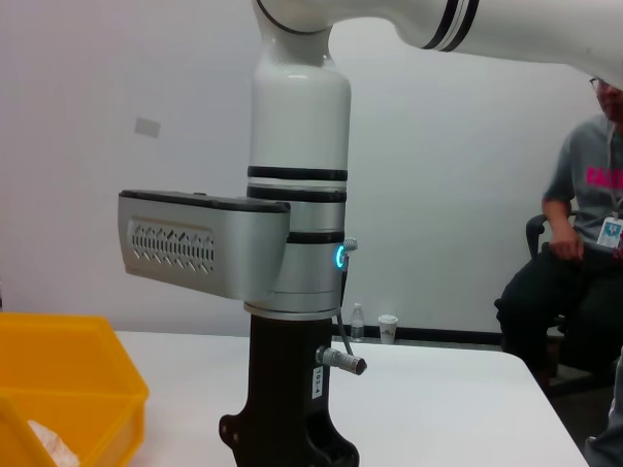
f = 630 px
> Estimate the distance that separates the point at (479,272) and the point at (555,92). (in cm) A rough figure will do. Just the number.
80
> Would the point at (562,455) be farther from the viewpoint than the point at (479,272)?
no
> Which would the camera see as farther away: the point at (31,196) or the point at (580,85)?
point at (580,85)
